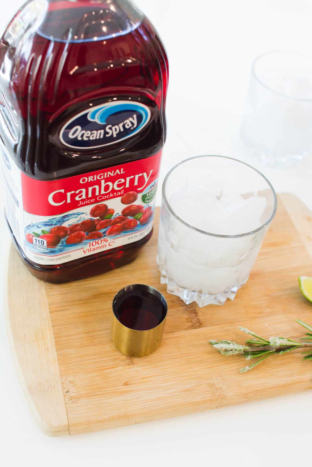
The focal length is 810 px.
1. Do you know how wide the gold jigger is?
roughly 3.7 centimeters
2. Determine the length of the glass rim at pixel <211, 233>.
roughly 8.4 centimeters
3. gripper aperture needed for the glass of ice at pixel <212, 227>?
roughly 7.8 centimeters
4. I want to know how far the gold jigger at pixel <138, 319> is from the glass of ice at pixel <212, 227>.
roughly 8.7 centimeters
